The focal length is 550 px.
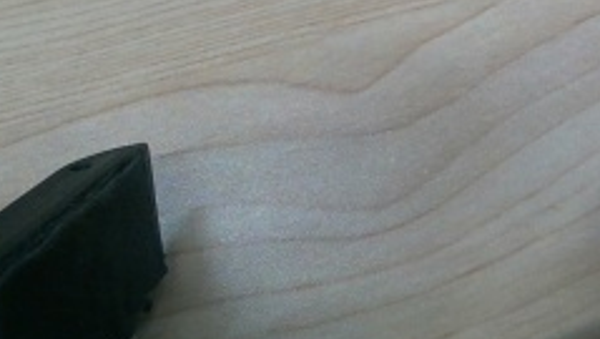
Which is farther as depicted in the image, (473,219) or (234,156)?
(234,156)

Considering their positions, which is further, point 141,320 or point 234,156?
point 234,156

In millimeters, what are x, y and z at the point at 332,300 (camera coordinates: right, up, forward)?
(7, -25, 108)

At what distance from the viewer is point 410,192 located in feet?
0.375

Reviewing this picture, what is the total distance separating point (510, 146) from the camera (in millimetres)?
113

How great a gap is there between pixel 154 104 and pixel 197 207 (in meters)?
0.039

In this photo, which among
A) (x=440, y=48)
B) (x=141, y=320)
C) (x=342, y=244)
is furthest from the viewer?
(x=440, y=48)

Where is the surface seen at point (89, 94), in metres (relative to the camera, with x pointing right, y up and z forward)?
(-0.060, 0.022, 0.166)

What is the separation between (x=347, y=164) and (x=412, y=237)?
24 millimetres

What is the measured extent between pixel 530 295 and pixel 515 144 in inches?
1.32

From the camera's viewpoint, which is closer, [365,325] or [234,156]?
[365,325]

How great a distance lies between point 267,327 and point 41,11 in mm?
136

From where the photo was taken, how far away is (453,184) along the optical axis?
11.2 centimetres

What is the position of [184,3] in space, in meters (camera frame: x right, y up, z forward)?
(-0.036, 0.052, 0.177)

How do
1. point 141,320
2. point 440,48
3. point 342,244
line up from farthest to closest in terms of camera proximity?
point 440,48 → point 342,244 → point 141,320

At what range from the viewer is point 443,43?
135 millimetres

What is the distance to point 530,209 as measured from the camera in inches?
4.08

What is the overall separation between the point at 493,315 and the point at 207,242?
0.214 ft

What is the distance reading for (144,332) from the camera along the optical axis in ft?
0.295

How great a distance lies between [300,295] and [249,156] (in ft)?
0.132

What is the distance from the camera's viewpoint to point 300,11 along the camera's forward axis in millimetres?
159

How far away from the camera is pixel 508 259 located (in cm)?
10.0

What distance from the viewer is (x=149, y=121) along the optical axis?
155 mm
